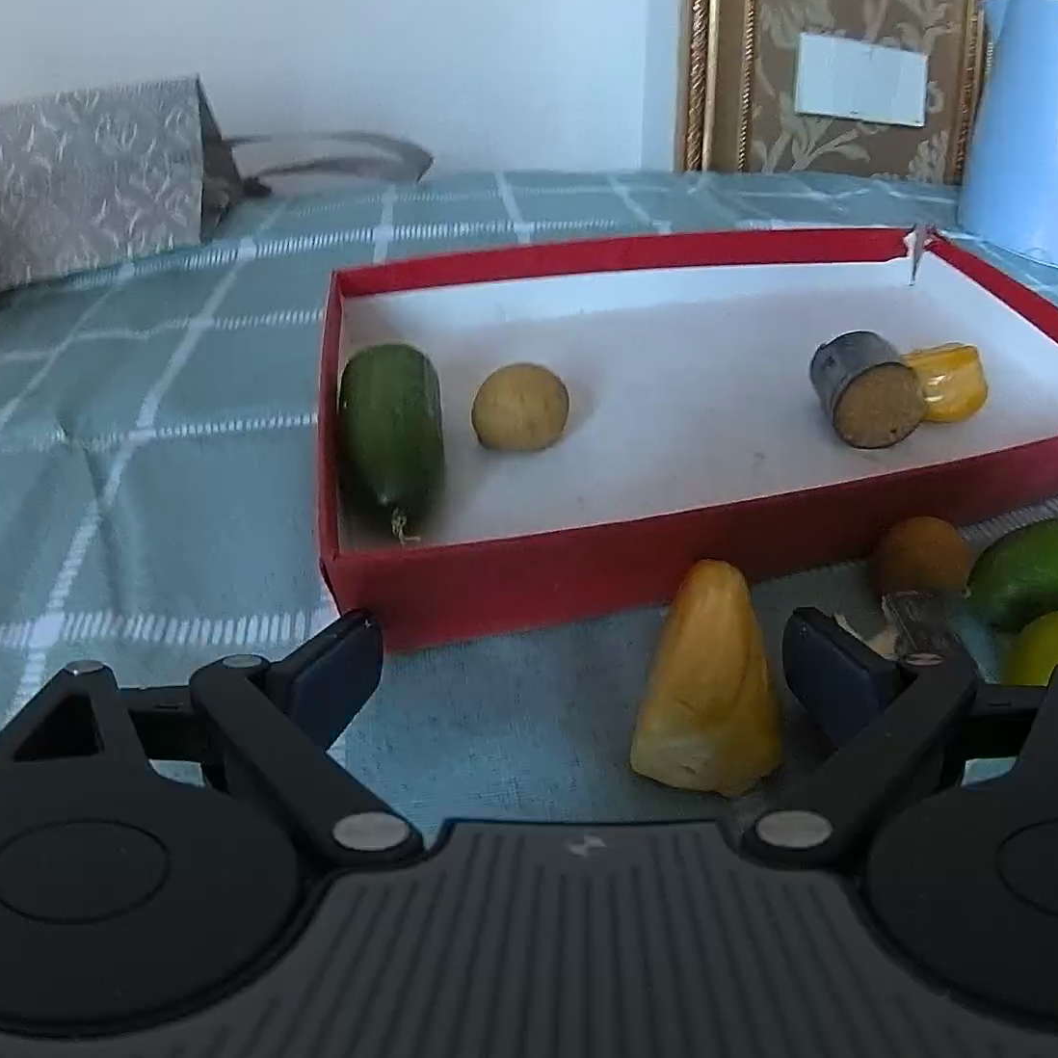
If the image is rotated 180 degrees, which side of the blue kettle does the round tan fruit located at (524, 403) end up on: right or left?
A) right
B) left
A)
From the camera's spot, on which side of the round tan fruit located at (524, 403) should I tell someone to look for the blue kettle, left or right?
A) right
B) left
A)
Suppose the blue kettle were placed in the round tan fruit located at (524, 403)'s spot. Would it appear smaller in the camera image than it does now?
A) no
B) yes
A)
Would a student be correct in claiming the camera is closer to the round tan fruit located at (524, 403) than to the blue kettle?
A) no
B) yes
B)
